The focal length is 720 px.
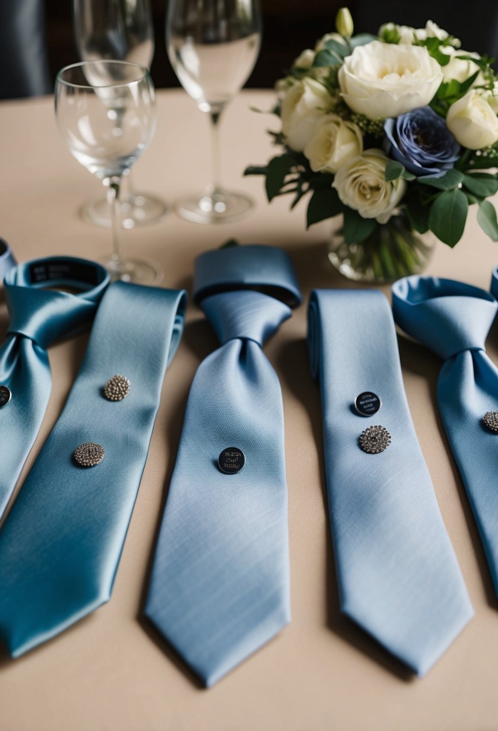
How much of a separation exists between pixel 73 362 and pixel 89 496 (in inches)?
8.8

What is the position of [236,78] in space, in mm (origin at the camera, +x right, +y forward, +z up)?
(-16, 993, 394)

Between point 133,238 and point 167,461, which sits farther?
point 133,238

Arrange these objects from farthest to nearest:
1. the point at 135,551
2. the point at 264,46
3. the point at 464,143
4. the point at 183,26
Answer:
the point at 264,46 > the point at 183,26 > the point at 464,143 > the point at 135,551

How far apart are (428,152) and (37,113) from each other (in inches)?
32.0

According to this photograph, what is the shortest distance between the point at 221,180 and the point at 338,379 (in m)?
0.55

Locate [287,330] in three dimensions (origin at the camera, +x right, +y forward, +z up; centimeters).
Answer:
(4, 84, 4)

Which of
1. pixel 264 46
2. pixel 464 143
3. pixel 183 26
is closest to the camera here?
pixel 464 143

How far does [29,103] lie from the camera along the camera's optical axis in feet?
4.42

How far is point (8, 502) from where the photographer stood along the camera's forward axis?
61 centimetres

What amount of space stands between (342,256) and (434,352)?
0.20m

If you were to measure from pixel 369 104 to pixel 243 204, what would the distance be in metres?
0.35

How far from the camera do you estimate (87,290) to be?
90cm

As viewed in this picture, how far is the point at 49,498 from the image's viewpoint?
60cm

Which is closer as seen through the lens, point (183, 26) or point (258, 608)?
point (258, 608)

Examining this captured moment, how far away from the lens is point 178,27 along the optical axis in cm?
97

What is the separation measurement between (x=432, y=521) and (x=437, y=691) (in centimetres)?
14

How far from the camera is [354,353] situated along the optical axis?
75 cm

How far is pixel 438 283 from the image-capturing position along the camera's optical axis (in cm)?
85

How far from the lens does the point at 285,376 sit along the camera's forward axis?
77cm

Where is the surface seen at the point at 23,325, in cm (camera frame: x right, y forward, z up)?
(-24, 77, 4)

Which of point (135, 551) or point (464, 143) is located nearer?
point (135, 551)

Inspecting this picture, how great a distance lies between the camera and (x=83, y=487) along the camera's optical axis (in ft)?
2.01
